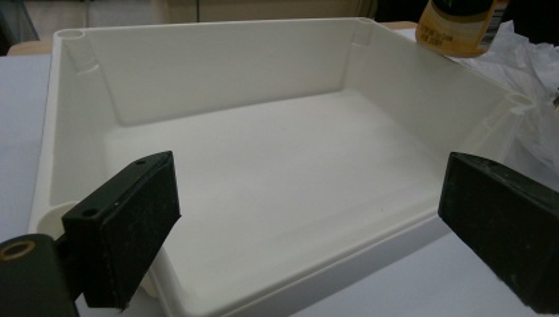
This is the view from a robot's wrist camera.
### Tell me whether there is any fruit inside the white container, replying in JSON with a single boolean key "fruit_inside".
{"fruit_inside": false}

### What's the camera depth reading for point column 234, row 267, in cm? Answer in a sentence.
Seen from the camera, point column 234, row 267 lies at a depth of 17.1 centimetres.

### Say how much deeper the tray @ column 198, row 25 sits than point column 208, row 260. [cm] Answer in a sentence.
Taking point column 208, row 260 as the reference, the tray @ column 198, row 25 is farther away by 7.4 centimetres.

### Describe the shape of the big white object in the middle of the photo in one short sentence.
It is rectangular with raised sides and an open top.

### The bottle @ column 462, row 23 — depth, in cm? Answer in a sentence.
Seen from the camera, the bottle @ column 462, row 23 lies at a depth of 21.6 centimetres.

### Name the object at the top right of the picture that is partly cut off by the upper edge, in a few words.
a bottle with a yellow-orange label

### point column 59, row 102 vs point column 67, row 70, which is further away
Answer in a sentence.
Of point column 59, row 102 and point column 67, row 70, the more remote from the camera is point column 67, row 70.

